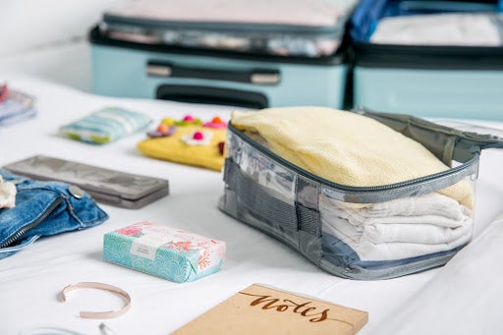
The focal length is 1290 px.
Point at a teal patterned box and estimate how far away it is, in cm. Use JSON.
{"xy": [164, 251], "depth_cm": 106.1}
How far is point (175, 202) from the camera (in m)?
1.243
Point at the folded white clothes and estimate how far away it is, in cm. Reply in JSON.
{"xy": [398, 226], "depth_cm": 105.9}
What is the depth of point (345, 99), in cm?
164.3
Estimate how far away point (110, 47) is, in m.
1.673
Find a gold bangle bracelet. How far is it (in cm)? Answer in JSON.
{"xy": [99, 288], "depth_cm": 104.4}
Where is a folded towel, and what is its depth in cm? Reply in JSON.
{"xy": [346, 147], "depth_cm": 110.9}
